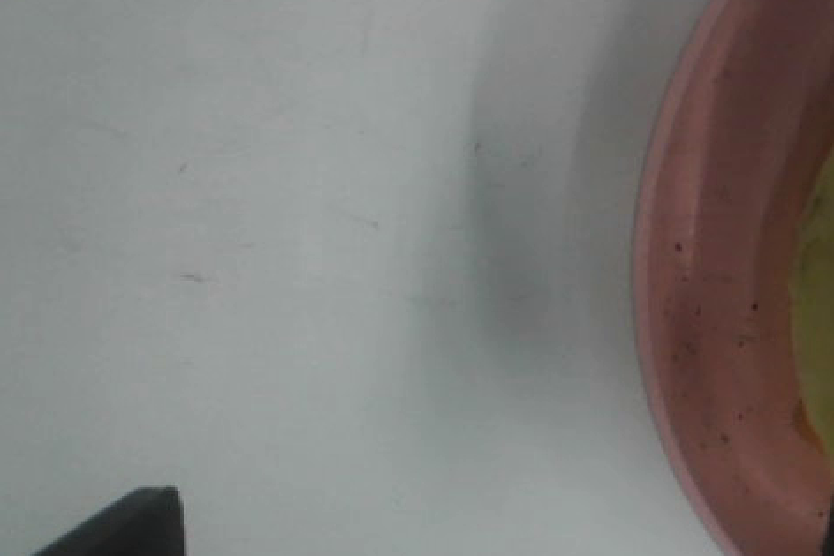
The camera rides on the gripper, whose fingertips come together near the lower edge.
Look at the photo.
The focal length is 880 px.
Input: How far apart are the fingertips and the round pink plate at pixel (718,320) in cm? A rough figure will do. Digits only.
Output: 11
